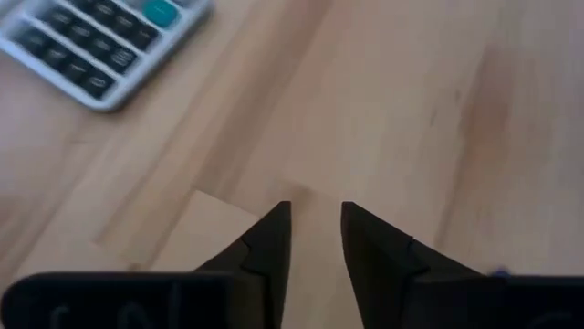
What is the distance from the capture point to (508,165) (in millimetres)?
171

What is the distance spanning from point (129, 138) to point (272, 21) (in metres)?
0.129

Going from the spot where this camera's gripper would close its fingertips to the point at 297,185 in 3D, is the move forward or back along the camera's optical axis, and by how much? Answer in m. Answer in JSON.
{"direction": "forward", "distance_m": 0.065}

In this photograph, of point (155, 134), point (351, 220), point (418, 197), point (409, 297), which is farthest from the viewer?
point (155, 134)

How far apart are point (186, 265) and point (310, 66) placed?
0.147 m

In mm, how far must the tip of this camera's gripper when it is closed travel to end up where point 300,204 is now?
61

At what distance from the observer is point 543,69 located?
0.190 metres

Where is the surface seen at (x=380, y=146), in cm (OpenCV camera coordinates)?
(5.3, -1.2, 17.9)

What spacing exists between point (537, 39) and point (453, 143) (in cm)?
10.2

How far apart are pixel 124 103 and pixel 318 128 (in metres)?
0.132

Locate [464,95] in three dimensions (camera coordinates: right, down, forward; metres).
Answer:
(0.109, -0.046, 0.187)

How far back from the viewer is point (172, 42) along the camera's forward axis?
0.658ft

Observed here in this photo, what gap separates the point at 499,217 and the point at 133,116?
231mm

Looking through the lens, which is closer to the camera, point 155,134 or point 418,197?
point 418,197

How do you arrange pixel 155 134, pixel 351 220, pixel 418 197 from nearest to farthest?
pixel 351 220
pixel 418 197
pixel 155 134

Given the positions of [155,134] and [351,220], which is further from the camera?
[155,134]

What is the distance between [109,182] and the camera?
0.181 metres

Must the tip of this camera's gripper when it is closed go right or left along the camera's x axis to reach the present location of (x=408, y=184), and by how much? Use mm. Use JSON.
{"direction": "right", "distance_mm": 56}

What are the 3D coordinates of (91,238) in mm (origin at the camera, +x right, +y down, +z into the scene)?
(-118, 41, 170)

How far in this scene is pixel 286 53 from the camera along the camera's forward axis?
0.205 m

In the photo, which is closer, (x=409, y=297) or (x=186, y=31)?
(x=409, y=297)

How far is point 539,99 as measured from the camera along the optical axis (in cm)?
18.4

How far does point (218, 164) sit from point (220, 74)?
0.065 m

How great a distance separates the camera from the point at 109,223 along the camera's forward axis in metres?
0.172

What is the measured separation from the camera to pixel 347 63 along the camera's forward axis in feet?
0.655

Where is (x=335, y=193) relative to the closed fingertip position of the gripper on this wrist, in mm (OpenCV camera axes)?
(14, -4, 62)

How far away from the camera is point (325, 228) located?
0.541 ft
